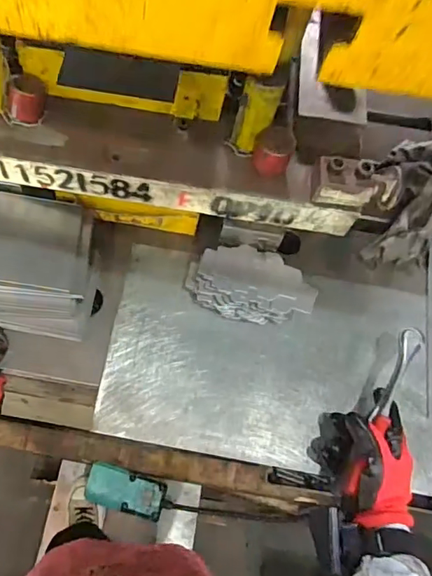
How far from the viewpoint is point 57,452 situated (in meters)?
1.256

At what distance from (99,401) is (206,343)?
0.155m

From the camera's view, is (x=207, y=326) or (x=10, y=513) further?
(x=10, y=513)

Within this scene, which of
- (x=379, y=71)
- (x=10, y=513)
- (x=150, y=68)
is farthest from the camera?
(x=10, y=513)

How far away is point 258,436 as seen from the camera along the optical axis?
0.591 meters

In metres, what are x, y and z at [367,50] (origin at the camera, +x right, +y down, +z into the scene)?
(0.071, -0.113, 0.257)

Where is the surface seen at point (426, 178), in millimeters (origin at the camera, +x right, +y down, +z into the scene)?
(293, -151, 758)

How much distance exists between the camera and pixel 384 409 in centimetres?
57.8

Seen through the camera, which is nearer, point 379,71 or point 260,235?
point 379,71

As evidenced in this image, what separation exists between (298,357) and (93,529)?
876mm

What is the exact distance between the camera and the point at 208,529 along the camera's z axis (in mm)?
1278

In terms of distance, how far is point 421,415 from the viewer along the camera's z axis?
633 mm

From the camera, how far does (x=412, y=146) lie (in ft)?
2.572

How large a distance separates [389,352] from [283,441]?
18.4 cm

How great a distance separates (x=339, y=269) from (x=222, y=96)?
11.40 inches

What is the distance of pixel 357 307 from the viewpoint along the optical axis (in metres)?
0.676

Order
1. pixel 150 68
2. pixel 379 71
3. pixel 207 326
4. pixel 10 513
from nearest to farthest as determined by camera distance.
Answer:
pixel 379 71 < pixel 150 68 < pixel 207 326 < pixel 10 513

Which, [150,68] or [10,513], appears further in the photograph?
[10,513]

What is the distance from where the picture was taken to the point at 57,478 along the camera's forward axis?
50.49 inches

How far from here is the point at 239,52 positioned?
260mm

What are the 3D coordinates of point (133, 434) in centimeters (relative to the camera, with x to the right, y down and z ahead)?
(-10.0, 17.7, 56.7)

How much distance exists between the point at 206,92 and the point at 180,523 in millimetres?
1127

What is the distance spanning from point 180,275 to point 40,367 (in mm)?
226
